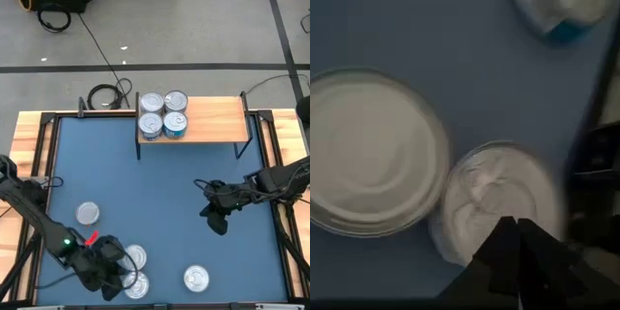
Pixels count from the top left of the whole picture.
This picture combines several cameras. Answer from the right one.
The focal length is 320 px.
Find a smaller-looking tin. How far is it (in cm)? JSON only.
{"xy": [494, 198], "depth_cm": 19.1}
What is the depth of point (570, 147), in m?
0.270
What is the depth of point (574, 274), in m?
0.068
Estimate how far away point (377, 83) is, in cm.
17.0
